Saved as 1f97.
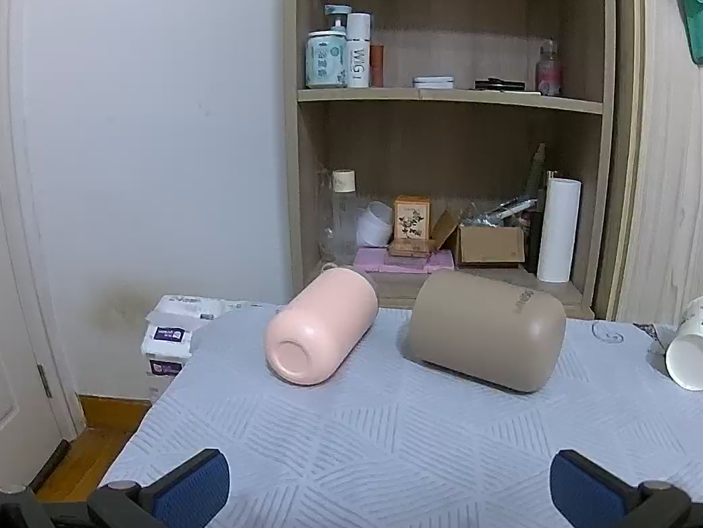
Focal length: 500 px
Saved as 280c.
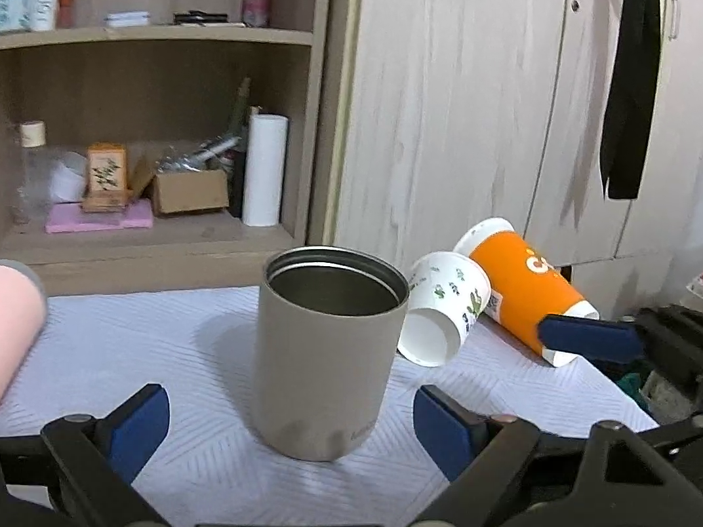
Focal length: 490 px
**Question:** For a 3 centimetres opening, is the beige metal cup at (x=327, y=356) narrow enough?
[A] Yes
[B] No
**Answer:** [B]

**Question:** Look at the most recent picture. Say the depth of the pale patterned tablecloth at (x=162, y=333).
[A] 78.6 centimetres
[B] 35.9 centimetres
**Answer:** [B]

